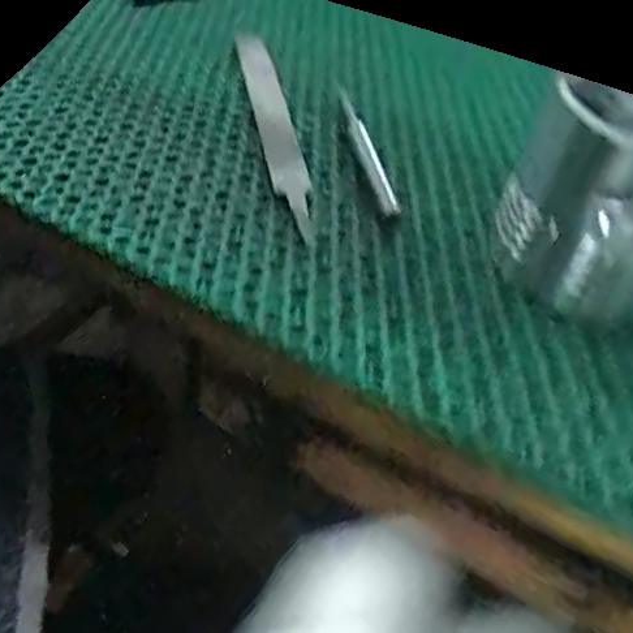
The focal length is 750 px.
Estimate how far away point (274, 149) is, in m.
0.419
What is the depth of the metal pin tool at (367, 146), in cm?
39.8
